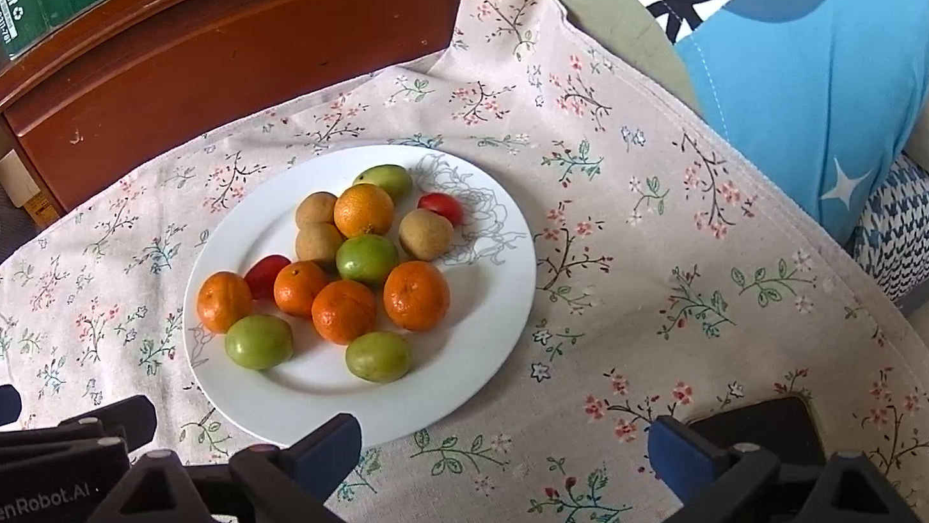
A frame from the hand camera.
Which of the two gets the larger horizontal pixel coordinate, the orange @ (x=416, y=292) or the dark phone?
A: the orange
B: the dark phone
B

Scanning this photo from bottom to top, which do you reach first, the orange @ (x=416, y=292) or the dark phone?
A: the dark phone
B: the orange
A

Which side of the dark phone, right or left in the image, would need padding to protect it from a sideways knock against the tan fruit @ (x=427, y=234)?
A: right
B: left
B

Using screen coordinates where y increases downward, is the dy needed to move a cursor from the tan fruit @ (x=427, y=234) to the dark phone negative or positive?
A: positive
B: negative
A

